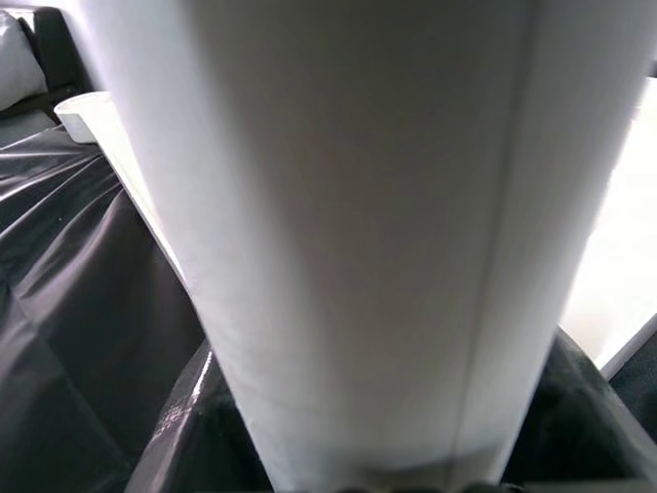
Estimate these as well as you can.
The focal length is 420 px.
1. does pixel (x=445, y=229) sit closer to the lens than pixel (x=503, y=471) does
Yep.
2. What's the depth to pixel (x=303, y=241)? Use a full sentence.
In camera coordinates, pixel (x=303, y=241) has a depth of 1.8 inches.
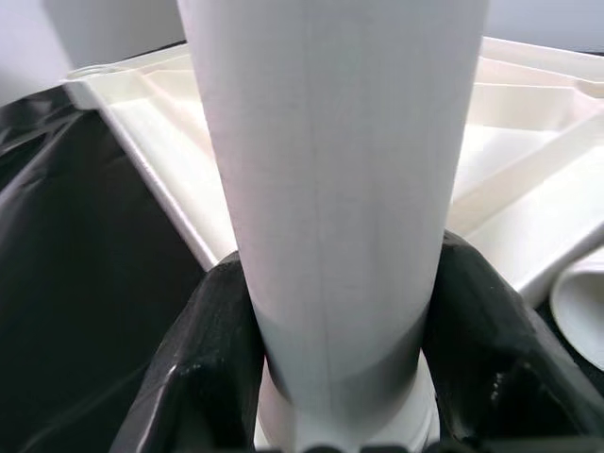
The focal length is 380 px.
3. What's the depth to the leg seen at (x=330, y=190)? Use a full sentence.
In camera coordinates, the leg seen at (x=330, y=190) has a depth of 2.1 inches.
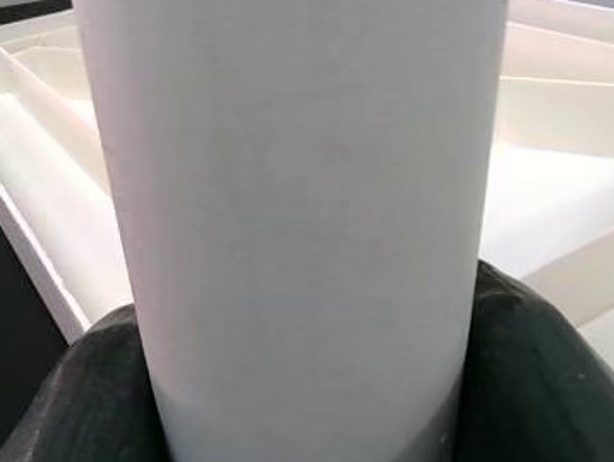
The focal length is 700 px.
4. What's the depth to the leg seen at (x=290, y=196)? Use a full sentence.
In camera coordinates, the leg seen at (x=290, y=196) has a depth of 2.3 inches.
